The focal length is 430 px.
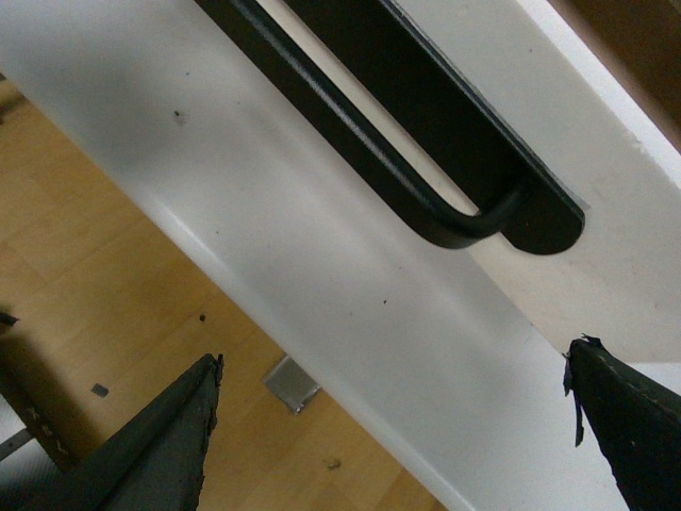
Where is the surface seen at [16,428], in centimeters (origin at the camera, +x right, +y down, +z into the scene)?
(-54.0, 27.9, 69.9)

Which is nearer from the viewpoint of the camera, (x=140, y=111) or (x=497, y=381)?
(x=140, y=111)

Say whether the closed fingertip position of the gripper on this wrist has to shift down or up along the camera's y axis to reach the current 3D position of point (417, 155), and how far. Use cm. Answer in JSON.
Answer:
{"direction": "up", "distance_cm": 5.8}

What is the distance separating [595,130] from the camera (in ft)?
0.347

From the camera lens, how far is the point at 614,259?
12.6 centimetres

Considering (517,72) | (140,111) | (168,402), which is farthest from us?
(140,111)

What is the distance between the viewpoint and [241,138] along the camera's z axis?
28.4cm

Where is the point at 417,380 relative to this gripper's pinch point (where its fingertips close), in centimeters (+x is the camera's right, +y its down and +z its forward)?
(4.3, 5.7, 17.9)

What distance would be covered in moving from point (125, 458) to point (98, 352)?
101.1cm

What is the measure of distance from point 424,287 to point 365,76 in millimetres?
190

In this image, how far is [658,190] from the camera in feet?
0.345

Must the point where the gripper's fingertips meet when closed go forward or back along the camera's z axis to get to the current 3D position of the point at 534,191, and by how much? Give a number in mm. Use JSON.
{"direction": "forward", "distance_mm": 25}

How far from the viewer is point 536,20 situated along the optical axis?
9.8cm

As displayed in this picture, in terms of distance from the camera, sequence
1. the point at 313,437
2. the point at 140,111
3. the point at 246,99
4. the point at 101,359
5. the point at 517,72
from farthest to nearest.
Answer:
the point at 313,437
the point at 101,359
the point at 246,99
the point at 140,111
the point at 517,72

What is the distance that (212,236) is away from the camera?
0.259 m

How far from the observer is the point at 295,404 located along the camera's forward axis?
1.039m

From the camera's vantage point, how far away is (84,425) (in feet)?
2.880

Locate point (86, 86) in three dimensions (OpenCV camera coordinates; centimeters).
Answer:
(-15.7, -10.7, 25.9)

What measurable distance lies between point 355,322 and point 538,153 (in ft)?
0.582

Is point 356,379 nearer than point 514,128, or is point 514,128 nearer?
point 514,128

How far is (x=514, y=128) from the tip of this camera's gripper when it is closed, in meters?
0.075

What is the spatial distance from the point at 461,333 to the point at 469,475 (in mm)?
92

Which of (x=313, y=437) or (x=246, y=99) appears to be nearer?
(x=246, y=99)

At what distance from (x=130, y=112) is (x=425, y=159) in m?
0.209

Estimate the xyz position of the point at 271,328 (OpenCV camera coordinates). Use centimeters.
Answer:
(-4.2, 4.1, 25.8)

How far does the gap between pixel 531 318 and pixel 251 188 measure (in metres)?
0.186

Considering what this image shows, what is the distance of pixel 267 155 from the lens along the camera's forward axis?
0.944ft
